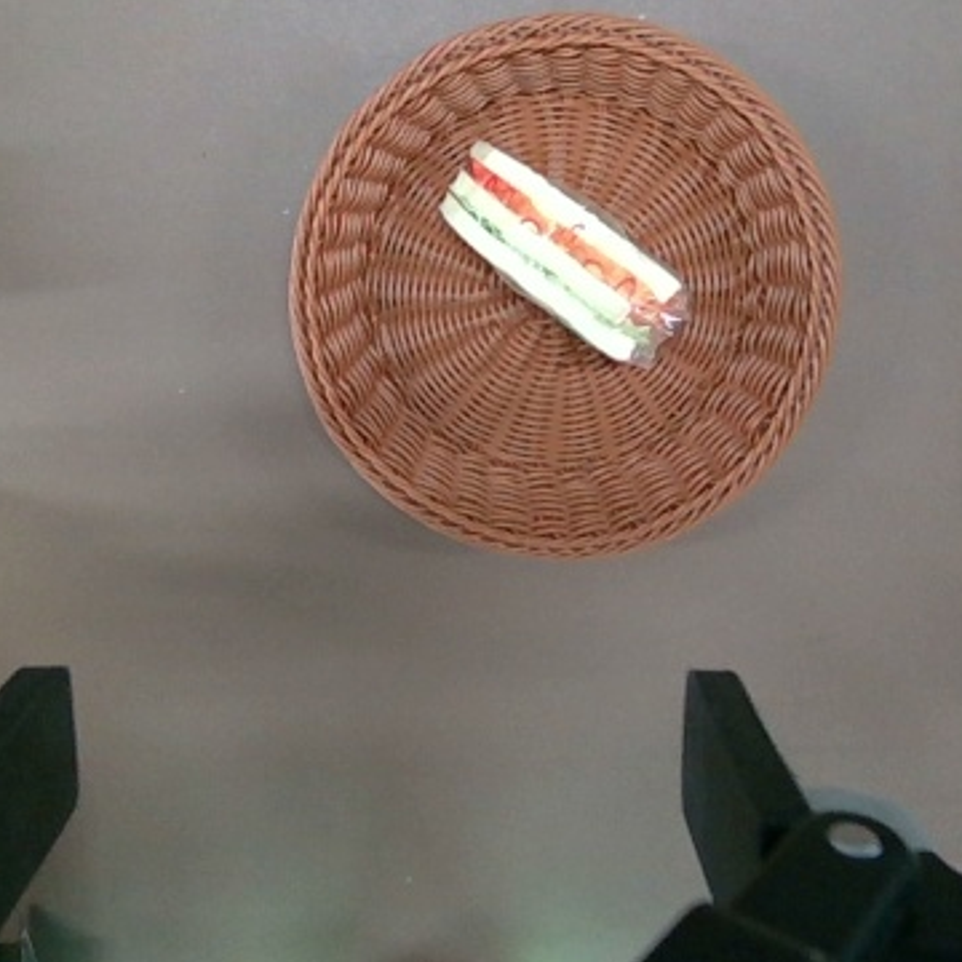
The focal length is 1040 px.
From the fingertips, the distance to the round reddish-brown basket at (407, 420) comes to seventeen inches.
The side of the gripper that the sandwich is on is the right.
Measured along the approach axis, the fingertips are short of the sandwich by fourteen inches.
